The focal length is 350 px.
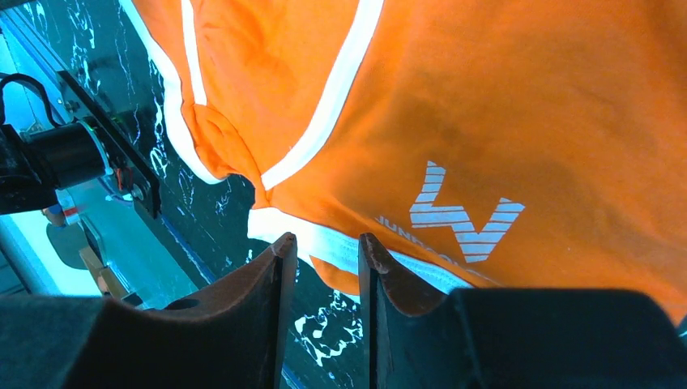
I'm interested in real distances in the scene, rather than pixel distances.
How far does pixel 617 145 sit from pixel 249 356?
102 millimetres

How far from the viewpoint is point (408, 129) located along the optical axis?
12.4 centimetres

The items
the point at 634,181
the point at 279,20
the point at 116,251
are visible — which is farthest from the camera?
the point at 116,251

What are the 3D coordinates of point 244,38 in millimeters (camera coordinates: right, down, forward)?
(-45, -72, 158)

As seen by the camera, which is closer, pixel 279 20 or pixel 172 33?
pixel 279 20

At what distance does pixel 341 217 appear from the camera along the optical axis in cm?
16.5

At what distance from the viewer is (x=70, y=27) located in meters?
0.326

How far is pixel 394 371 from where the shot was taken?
6.3 centimetres

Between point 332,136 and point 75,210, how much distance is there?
860 mm

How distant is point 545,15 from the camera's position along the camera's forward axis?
3.39 inches

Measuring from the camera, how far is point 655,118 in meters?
0.080

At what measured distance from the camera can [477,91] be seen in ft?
0.339

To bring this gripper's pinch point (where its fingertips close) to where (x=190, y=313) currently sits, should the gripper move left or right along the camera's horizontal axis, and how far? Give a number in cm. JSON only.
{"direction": "left", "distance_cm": 1.9}

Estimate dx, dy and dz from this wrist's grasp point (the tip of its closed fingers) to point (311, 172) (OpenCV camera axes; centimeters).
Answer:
(-0.8, -3.0, 1.7)

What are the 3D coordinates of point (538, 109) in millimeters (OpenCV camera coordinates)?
(53, -24, 95)

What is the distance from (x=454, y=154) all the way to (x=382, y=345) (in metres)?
0.070

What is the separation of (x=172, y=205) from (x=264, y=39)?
251 mm

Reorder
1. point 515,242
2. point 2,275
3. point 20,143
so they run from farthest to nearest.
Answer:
1. point 2,275
2. point 20,143
3. point 515,242

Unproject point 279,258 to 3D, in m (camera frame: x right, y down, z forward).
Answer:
(-0.021, 0.019, 0.112)

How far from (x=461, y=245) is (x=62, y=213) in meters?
0.926

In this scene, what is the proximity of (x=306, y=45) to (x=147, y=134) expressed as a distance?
0.239 meters

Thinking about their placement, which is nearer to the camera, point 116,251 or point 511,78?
point 511,78

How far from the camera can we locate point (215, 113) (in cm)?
20.7

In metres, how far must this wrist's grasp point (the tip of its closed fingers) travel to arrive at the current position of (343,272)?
0.031

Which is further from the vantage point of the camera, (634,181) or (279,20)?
(279,20)

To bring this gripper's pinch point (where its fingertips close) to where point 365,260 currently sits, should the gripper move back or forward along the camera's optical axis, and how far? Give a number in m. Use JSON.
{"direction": "back", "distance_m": 0.034}

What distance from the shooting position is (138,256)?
55.5 cm
